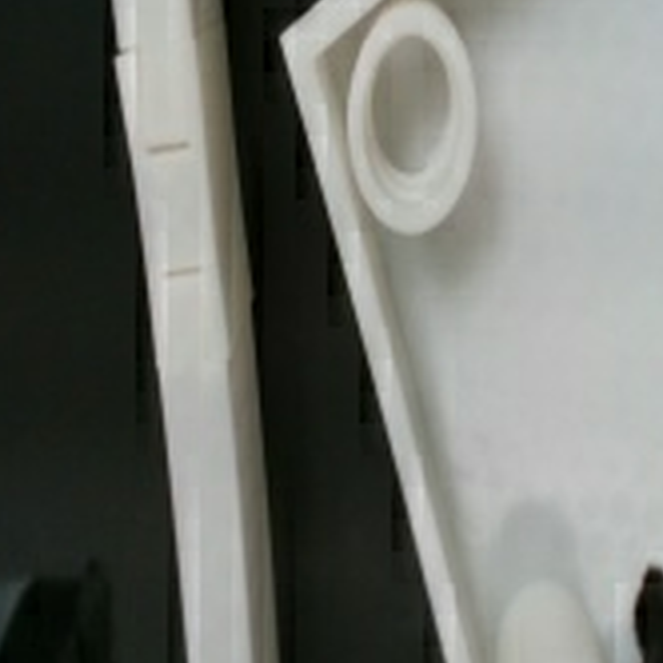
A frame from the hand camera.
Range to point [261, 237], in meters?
0.192 meters.
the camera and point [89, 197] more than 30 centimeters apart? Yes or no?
No.
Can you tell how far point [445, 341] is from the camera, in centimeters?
18.7 centimeters.
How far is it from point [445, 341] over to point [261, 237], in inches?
2.3 inches.
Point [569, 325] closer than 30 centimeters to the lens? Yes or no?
Yes.
